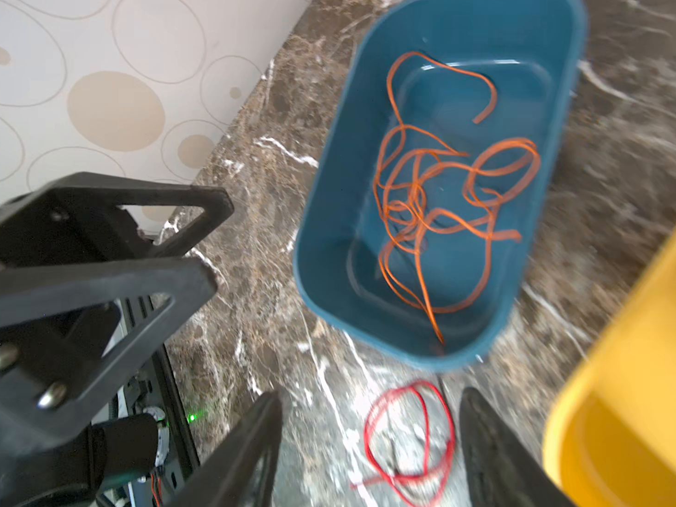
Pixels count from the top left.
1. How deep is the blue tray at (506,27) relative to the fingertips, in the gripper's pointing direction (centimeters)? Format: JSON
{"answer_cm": 20.9}
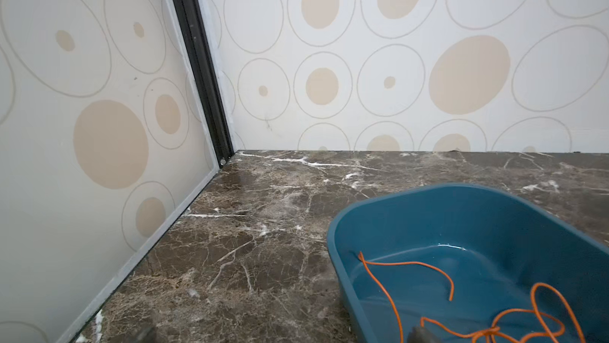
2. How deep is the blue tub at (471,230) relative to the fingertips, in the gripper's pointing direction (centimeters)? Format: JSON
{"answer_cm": 13.1}
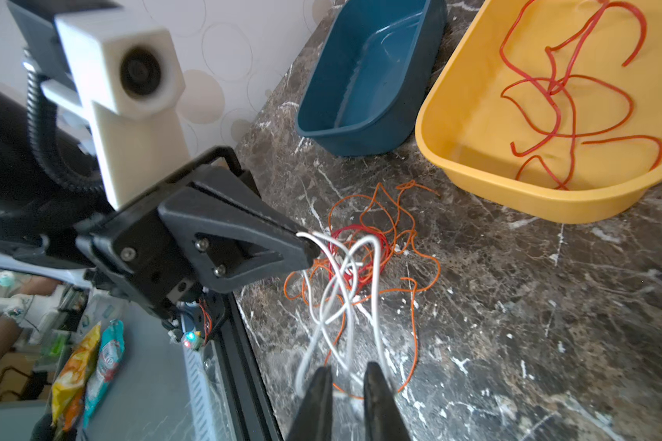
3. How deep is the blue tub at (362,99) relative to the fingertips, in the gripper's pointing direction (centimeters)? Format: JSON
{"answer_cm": 36.4}
